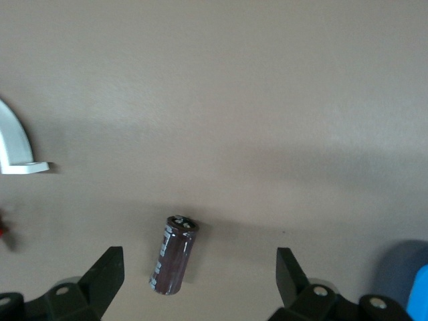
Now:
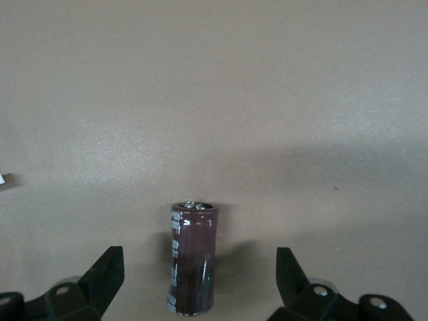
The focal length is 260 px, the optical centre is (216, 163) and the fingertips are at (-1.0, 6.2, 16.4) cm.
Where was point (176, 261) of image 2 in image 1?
[162, 258]
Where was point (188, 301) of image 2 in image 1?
[164, 286]
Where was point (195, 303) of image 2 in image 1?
[168, 288]
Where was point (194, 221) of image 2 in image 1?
[179, 237]
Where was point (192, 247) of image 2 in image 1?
[174, 252]
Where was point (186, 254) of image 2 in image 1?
[169, 256]
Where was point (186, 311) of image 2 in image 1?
[161, 291]
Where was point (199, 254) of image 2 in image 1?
[178, 257]
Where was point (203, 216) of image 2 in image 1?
[186, 234]
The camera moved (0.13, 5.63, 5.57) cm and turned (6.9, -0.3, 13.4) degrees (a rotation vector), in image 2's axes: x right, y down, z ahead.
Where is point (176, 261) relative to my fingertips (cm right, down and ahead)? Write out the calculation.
In image 1: (162, 258)
Lens distortion: small
Corrected for the turn = (162, 258) rotated by (-6.9, 0.3, -13.4) degrees = (189, 306)
Disparity in y = 306 - 261 = 45 px
Pixels from centre = 306 - 163 = 143 px
Depth = (focal length * move down - pixels from centre * move ahead) / disparity = (260 * 5.63 - 143 * 5.57) / 45 = (1463.8 - 796.51) / 45 = 667.29 / 45 = 14.8 cm
Right of the camera = (x - centre x) * depth / focal length = (176 - 216) * 14.8 / 260 = -2.3 cm
Down from the camera = (y - centre y) * depth / focal length = (261 - 163) * 14.8 / 260 = 5.6 cm
From the fingertips = (right, down, depth) - fingertips = (-2.3, 5.6, 14.8) - (-1.0, 6.2, 16.4) = (-1.3, -0.6, -1.6) cm
If I closed now, would that point be between the fingertips? yes
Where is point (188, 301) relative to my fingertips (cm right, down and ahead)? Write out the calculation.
In image 1: (164, 286)
Lens distortion: small
Corrected for the turn = (164, 286) rotated by (-6.9, 0.3, -13.4) degrees = (198, 336)
Disparity in y = 336 - 301 = 35 px
Pixels from centre = 336 - 163 = 173 px
Depth = (focal length * move down - pixels from centre * move ahead) / disparity = (260 * 5.63 - 173 * 5.57) / 35 = (1463.8 - 963.61) / 35 = 500.19 / 35 = 14.3 cm
Right of the camera = (x - centre x) * depth / focal length = (188 - 216) * 14.3 / 260 = -1.5 cm
Down from the camera = (y - centre y) * depth / focal length = (301 - 163) * 14.3 / 260 = 7.6 cm
From the fingertips = (right, down, depth) - fingertips = (-1.5, 7.6, 14.3) - (-1.0, 6.2, 16.4) = (-0.5, 1.4, -2.1) cm
If I closed now, would that point be between the fingertips? maybe
